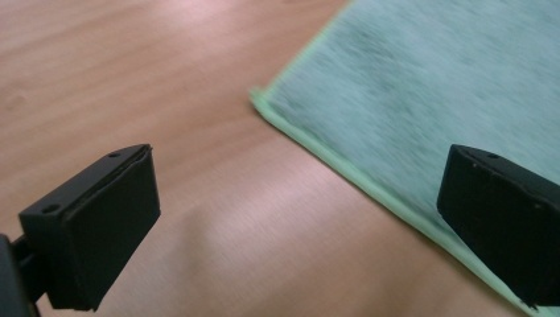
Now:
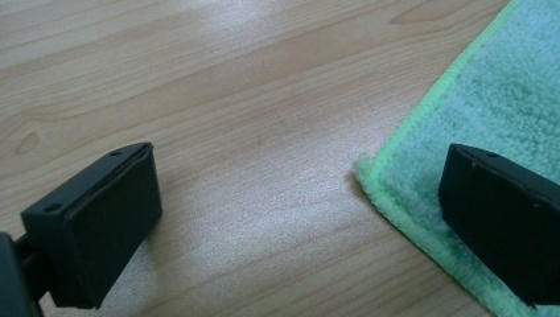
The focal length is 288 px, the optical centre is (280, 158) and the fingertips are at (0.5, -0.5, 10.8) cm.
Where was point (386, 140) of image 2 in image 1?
[273, 78]
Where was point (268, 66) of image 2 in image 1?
[193, 39]
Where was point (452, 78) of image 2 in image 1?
[323, 34]
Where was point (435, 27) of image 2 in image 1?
[317, 3]
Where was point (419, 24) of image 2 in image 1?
[305, 2]
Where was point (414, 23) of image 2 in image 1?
[302, 2]
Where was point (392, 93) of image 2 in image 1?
[281, 47]
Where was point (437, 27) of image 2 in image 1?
[319, 3]
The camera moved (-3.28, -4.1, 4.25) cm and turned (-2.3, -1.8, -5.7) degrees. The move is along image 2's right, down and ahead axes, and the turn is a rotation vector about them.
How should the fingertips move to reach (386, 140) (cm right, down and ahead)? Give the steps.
Same point in image 1: (273, 78)
Lens distortion: small
Corrected for the turn = (273, 78) rotated by (2.3, 1.8, 5.7) degrees = (291, 66)
Shift in x = 291 - 386 = -95 px
Pixels from centre = 291 - 280 = 11 px
Depth = (focal length × move right - pixels from centre × move ahead) / shift = (288 × (-3.28) - 11 × 4.25) / (-95) = (-944.64 - 46.75) / (-95) = -991.39 / (-95) = 10.4 cm
Right of the camera = (x - centre x) × depth / focal length = (386 - 280) × 10.4 / 288 = 3.8 cm
Down from the camera = (y - centre y) × depth / focal length = (140 - 158) × 10.4 / 288 = -0.7 cm
Offset = (right, down, depth) - fingertips = (3.8, -0.7, 10.4) - (0.5, -0.5, 10.8) = (3.3, -0.2, -0.4) cm
If I closed now, would that point be between the fingertips? maybe
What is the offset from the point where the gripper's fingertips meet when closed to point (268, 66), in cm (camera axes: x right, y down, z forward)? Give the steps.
Same point in image 1: (193, 39)
Lens distortion: small
Corrected for the turn = (193, 39) rotated by (2.3, 1.8, 5.7) degrees = (214, 19)
Shift in x = 214 - 268 = -54 px
Pixels from centre = 214 - 280 = -66 px
Depth = (focal length × move right - pixels from centre × move ahead) / shift = (288 × (-3.28) - (-66) × 4.25) / (-54) = (-944.64 - (-280.5)) / (-54) = -664.14 / (-54) = 12.3 cm
Right of the camera = (x - centre x) × depth / focal length = (268 - 280) × 12.3 / 288 = -0.5 cm
Down from the camera = (y - centre y) × depth / focal length = (66 - 158) × 12.3 / 288 = -3.9 cm
Offset = (right, down, depth) - fingertips = (-0.5, -3.9, 12.3) - (0.5, -0.5, 10.8) = (-1.0, -3.4, 1.5) cm
If I closed now, would that point be between the fingertips? no
